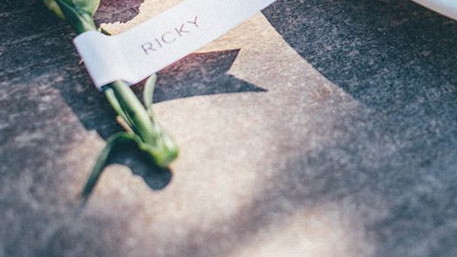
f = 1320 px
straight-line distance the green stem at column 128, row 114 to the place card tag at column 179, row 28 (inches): 1.0
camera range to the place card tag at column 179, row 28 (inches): 13.3
